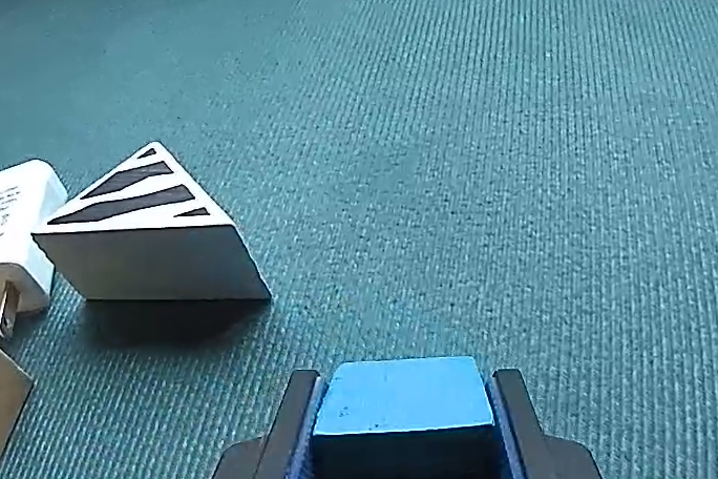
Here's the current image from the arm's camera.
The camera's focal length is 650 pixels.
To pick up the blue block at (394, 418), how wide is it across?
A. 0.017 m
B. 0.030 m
B.
